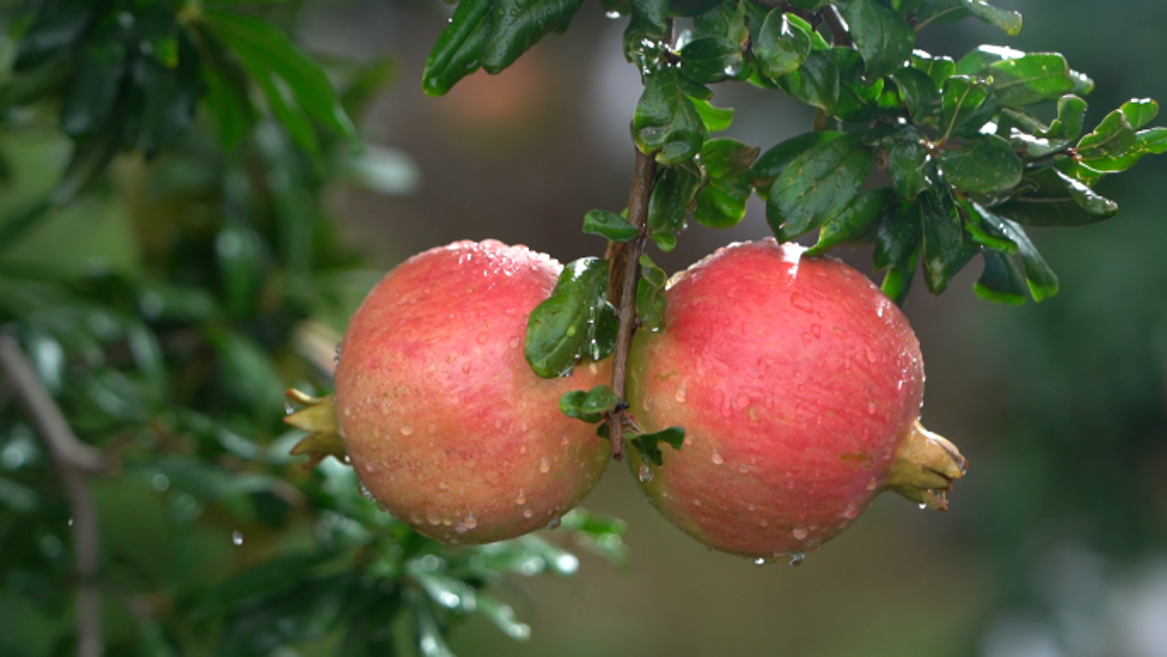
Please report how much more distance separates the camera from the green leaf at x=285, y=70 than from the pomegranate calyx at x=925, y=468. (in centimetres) 11.6 cm
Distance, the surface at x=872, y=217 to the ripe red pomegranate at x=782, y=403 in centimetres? 5.7 cm
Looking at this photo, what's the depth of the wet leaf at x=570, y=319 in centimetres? 33.2 cm
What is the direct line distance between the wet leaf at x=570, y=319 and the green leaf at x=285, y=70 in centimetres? 19.8 cm
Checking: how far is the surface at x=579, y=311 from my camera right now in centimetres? 33.4 cm
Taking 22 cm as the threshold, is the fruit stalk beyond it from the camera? yes
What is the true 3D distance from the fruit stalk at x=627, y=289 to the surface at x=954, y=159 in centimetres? 9.0 cm
